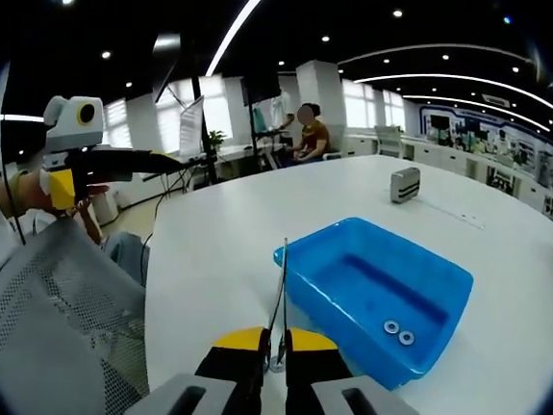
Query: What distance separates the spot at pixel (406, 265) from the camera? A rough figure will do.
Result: approximately 18 centimetres
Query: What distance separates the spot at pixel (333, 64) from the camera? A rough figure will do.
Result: approximately 335 centimetres
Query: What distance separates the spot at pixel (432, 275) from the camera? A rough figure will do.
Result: approximately 15 centimetres
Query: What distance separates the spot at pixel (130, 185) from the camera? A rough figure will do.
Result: approximately 348 centimetres
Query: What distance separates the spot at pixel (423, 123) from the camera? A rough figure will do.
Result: approximately 539 centimetres
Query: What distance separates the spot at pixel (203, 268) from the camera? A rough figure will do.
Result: approximately 26 centimetres
